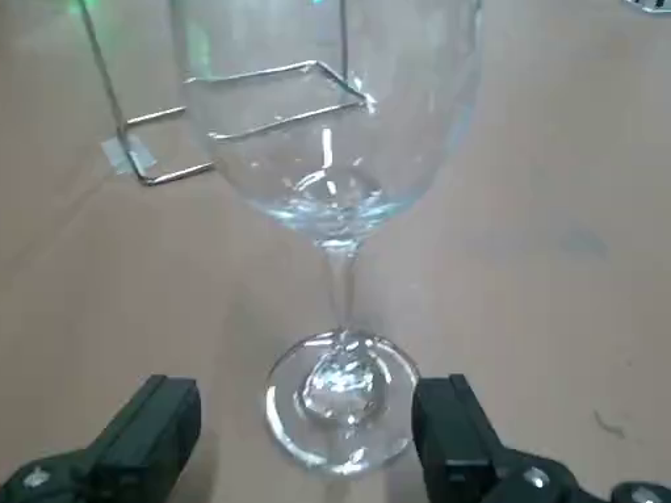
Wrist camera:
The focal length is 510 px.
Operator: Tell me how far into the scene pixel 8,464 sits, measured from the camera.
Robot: Pixel 8,464 sits about 20.5 centimeters away.
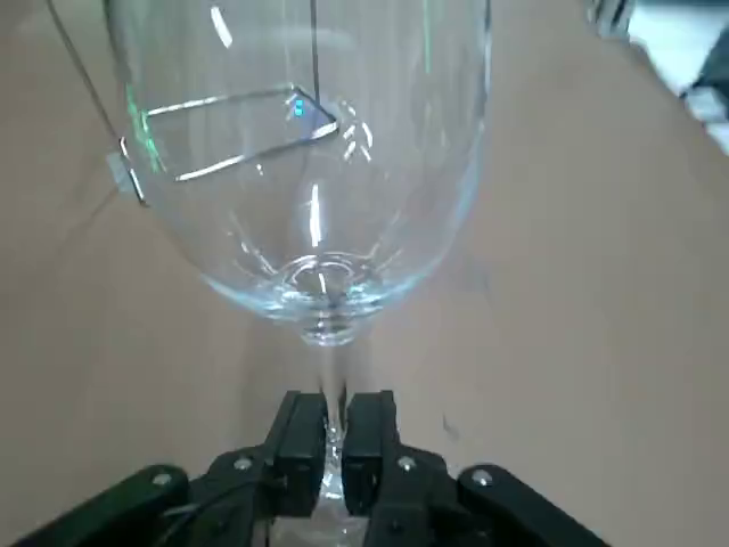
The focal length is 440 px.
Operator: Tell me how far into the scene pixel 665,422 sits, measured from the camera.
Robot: Pixel 665,422 sits about 27.6 centimeters away.
